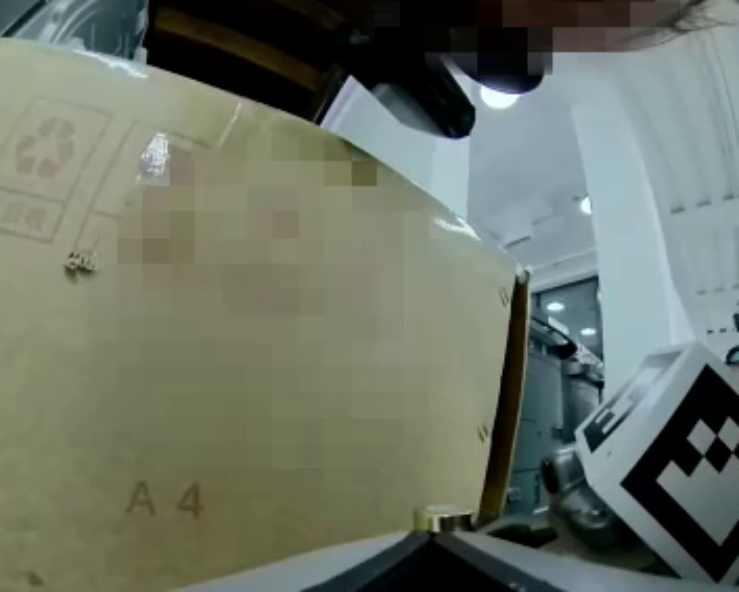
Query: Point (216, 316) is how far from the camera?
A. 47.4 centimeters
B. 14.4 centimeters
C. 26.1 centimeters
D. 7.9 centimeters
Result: B.
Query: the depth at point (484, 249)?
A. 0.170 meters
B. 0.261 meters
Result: B.
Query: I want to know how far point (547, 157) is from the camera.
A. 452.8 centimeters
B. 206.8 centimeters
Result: A.
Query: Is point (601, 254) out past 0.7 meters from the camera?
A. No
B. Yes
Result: B.
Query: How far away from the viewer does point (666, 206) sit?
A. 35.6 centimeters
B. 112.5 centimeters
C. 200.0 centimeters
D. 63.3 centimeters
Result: C.
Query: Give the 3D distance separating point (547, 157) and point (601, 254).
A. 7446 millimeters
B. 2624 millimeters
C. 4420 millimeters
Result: C.
